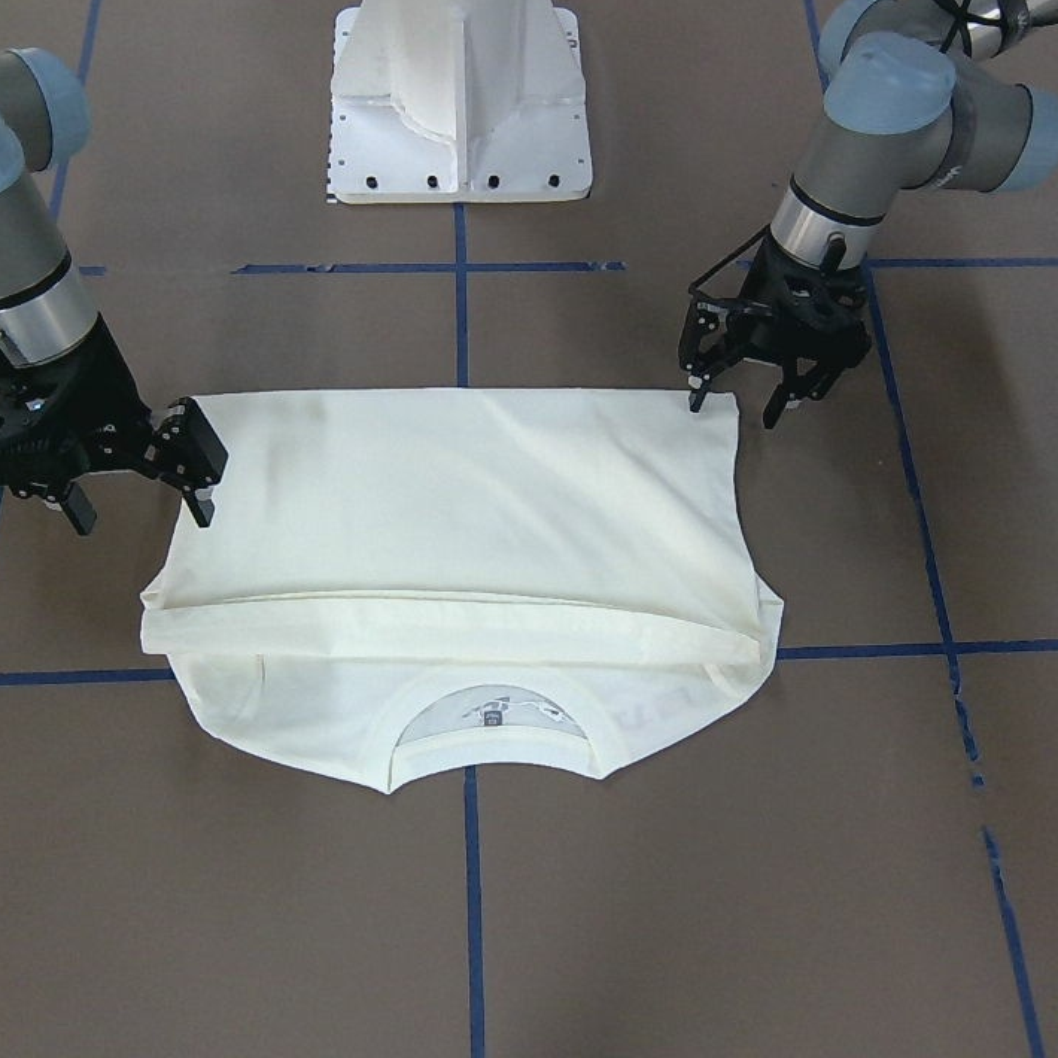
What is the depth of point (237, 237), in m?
1.01
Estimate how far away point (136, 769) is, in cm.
78.6
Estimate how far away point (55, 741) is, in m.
0.79
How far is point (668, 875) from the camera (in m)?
0.78
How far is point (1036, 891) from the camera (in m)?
0.78
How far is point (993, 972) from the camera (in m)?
0.75
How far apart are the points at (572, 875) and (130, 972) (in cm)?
32.2
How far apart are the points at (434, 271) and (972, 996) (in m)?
0.76
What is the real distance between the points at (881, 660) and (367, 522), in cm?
44.4
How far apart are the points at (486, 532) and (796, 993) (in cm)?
42.5
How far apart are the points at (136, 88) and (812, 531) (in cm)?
82.6
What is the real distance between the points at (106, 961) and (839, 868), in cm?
53.9
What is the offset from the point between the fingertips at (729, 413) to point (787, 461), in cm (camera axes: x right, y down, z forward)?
5.2, 4.3, 0.1
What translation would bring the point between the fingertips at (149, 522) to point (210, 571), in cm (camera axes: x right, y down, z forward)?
2.4, 3.9, 6.8
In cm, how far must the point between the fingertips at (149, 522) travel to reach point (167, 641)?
9.5
